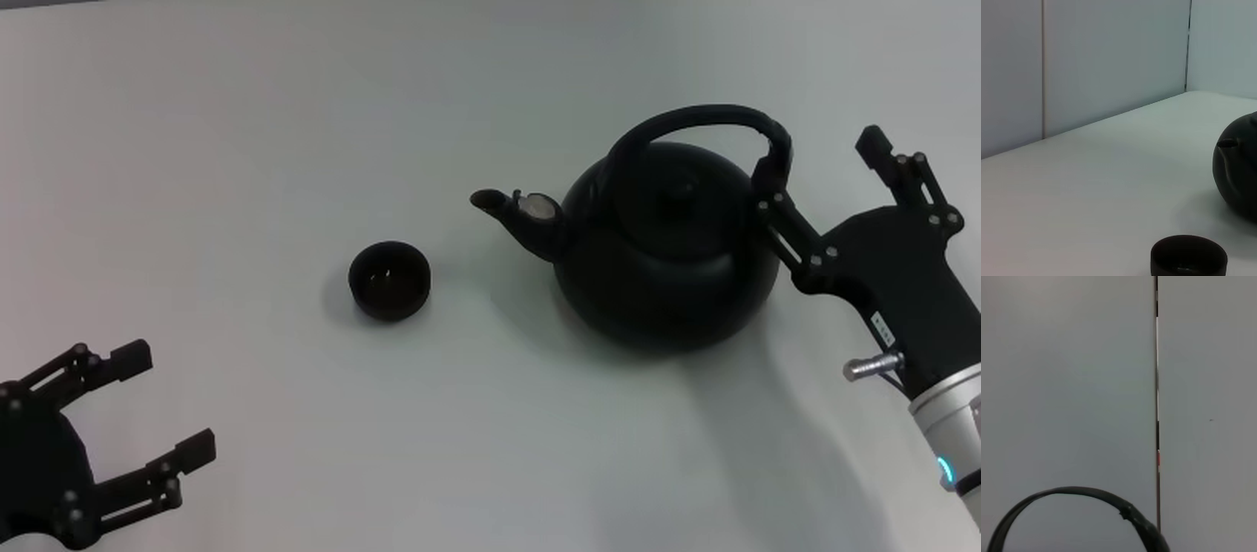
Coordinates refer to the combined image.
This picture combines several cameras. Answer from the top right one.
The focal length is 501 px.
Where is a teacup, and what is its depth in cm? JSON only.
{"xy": [1189, 266], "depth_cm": 35.7}
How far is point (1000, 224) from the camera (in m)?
0.426
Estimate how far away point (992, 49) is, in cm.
56.2
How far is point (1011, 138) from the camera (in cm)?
61.0
